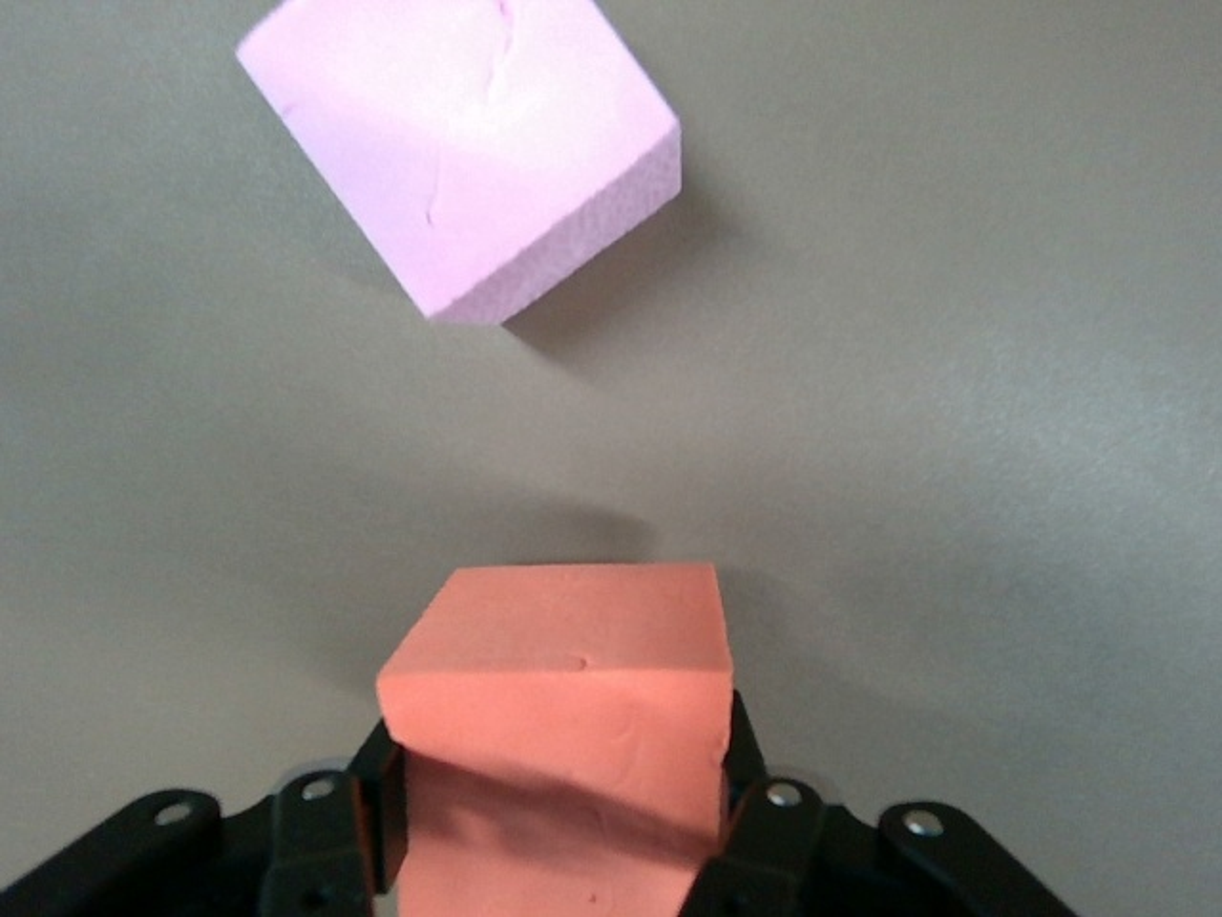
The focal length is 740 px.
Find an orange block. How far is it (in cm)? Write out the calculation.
Pixel: (554, 698)
Edges: (398, 740), (728, 740)
Size in pixels = 728 − 398 = 330 px
Physical size ≈ 5.9 cm
Distance = focal length × physical size ÷ size in pixels = 740 × 5.9 ÷ 330 = 13.2 cm
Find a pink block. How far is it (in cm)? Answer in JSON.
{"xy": [493, 138], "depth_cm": 13.6}
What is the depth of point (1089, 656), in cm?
20.5
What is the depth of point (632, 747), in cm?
13.0
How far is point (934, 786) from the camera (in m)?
0.22
